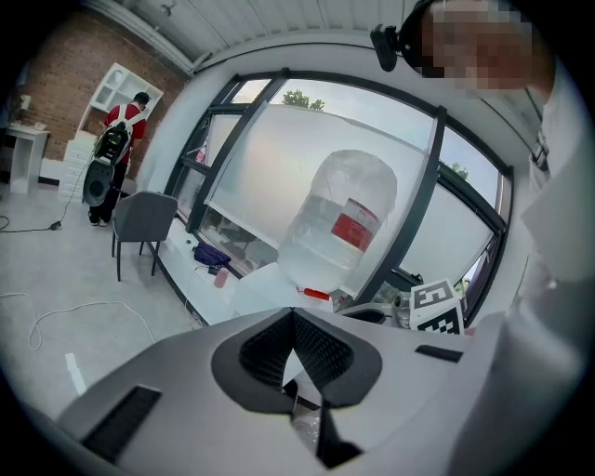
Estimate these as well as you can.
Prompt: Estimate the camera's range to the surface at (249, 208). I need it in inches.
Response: It's about 45.8 inches away.

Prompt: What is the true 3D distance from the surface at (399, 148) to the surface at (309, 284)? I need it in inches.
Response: Looks like 46.9 inches.

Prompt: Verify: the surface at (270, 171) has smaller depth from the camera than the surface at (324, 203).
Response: no

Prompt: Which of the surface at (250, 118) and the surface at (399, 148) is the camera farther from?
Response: The surface at (250, 118) lies farther out.

